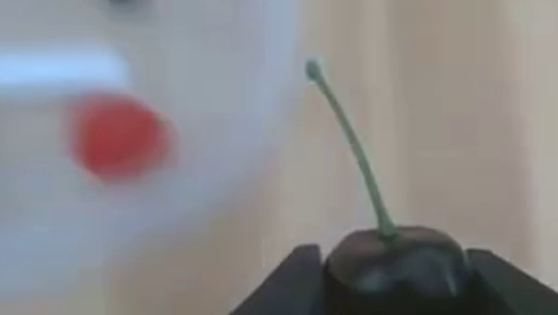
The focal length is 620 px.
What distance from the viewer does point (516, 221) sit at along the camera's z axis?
0.22m

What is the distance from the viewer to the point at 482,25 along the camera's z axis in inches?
9.42

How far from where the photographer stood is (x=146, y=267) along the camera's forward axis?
200 mm

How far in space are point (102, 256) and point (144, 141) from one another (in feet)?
0.13

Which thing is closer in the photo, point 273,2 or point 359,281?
point 359,281

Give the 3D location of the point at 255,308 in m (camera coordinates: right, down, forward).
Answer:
(-0.003, 0.019, 0.079)

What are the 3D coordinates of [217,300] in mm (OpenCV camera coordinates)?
(-19, 46, 198)

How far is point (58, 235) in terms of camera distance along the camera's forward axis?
203 mm

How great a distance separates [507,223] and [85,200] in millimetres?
147

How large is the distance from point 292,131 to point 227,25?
45 millimetres

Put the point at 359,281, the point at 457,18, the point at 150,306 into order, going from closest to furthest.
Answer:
the point at 359,281 → the point at 150,306 → the point at 457,18

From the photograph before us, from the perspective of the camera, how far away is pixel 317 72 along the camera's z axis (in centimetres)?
22.3

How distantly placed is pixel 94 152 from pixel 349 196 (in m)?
0.09

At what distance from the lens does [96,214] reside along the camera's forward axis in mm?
205

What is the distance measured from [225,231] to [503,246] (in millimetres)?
100

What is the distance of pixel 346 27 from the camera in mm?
231

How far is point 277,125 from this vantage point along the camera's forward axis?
0.21m

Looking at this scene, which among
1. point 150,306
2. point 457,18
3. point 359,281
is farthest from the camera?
point 457,18

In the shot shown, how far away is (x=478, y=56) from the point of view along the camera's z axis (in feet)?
0.77

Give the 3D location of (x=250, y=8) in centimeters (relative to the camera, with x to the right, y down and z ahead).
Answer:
(-1.0, -5.3, 22.6)

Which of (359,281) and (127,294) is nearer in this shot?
(359,281)

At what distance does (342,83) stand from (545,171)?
84 mm

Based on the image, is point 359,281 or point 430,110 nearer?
point 359,281
